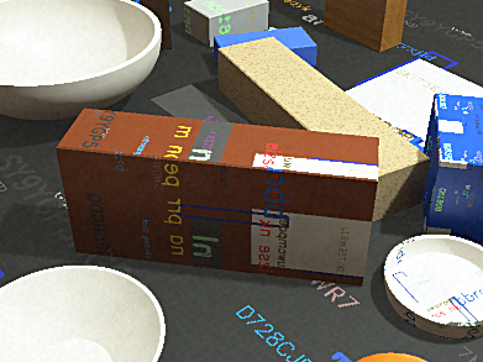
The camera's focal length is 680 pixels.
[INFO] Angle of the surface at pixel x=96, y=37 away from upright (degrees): 46°
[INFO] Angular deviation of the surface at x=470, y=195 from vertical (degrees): 0°
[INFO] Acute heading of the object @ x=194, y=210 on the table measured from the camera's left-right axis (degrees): 10°
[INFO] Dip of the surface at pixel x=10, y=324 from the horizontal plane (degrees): 45°
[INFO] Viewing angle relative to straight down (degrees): 53°
